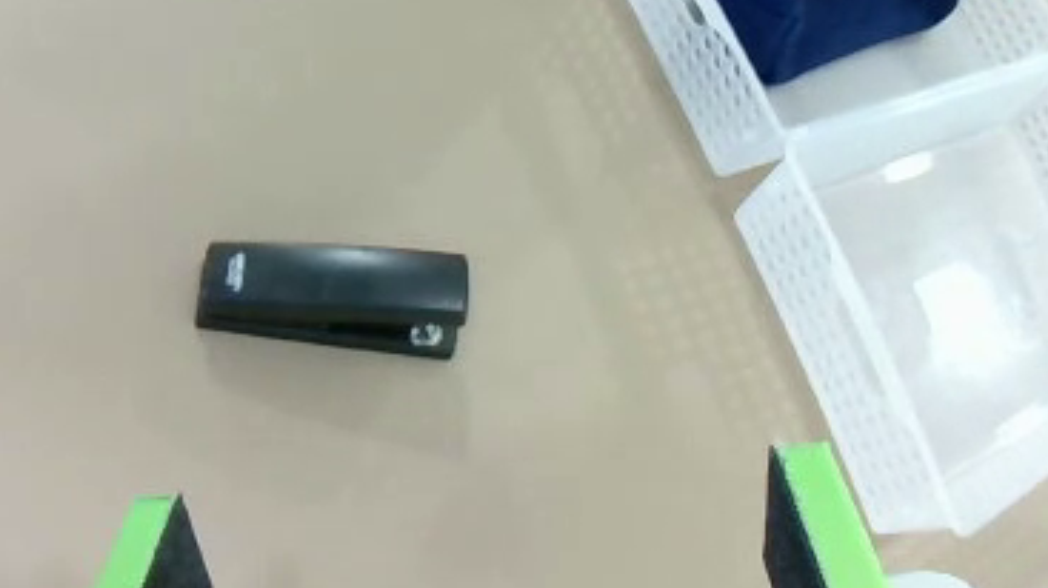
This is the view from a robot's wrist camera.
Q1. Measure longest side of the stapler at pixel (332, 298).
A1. close to 4.4 inches

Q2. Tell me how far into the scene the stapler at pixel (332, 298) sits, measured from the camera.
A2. I'd say 16.8 inches.

